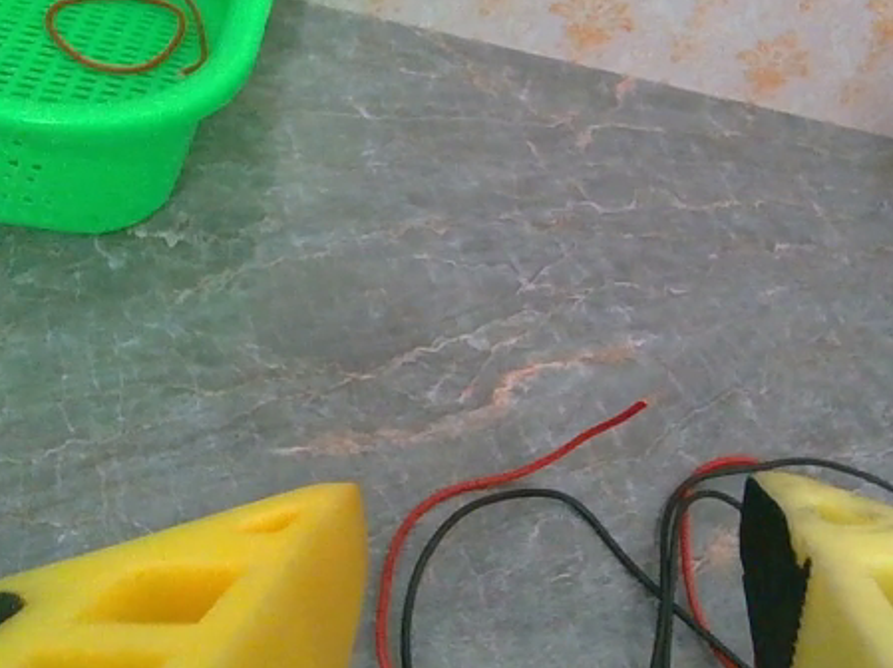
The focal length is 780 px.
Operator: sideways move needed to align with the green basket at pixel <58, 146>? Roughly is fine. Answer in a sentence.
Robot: The sideways correction needed to align the end effector with the green basket at pixel <58, 146> is 168 millimeters left.
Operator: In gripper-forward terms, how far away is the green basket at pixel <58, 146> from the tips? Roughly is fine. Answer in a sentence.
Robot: Measured along the approach axis, the fingertips are short of the green basket at pixel <58, 146> by 179 millimeters.
